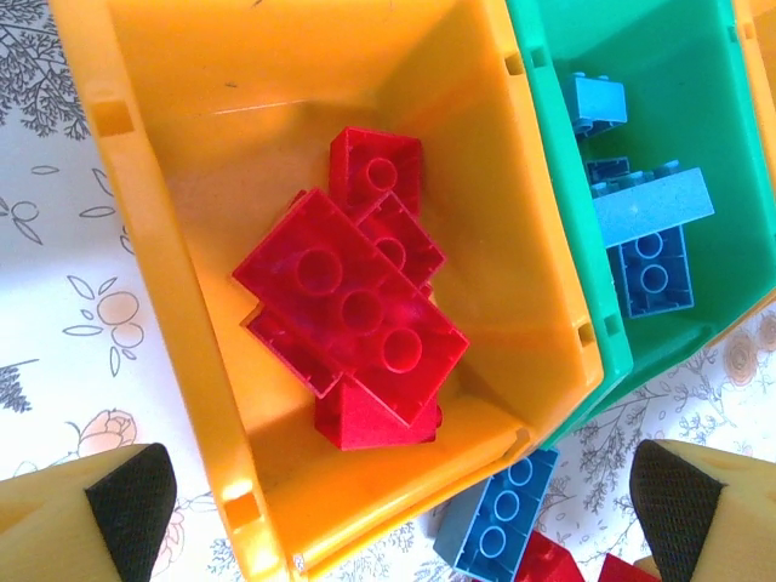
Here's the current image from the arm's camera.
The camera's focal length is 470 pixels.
- Tell me: right or left, which way does the green container near (558, 181) have to move to be centred across the width of the photo?
- Left.
- To reach the green container near (558, 181), which vertical direction in the picture must the blue lego near (498, 523) travel?
- Up.
- Assess: does a 3.3cm forward motion of the gripper leave the fingertips short of the green container near (558, 181)?
- Yes.
- Gripper stays still; the blue lego near (498, 523) moves. Left or right in the image to align?
- Left.
